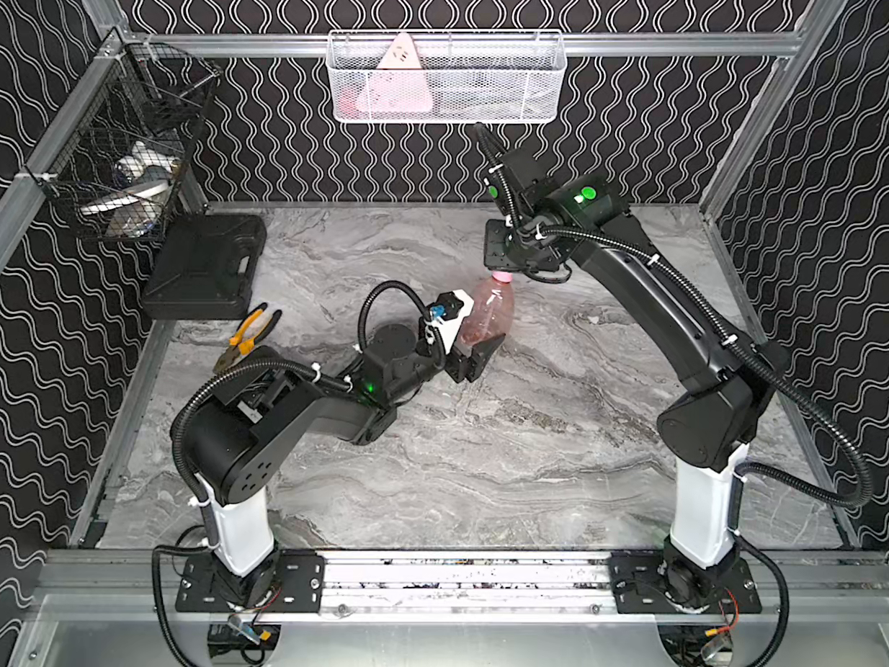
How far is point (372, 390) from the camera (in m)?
0.750
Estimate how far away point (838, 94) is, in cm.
88.7
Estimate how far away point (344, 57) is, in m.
0.949
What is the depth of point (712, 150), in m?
1.155
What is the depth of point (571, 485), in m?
0.854
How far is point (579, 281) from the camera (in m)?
1.096
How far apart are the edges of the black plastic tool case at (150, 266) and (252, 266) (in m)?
0.191
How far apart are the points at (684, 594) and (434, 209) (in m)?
0.833
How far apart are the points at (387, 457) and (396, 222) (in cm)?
52.4
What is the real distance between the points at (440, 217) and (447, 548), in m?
0.676
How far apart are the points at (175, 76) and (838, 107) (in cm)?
116.7
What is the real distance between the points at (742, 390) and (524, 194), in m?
0.283
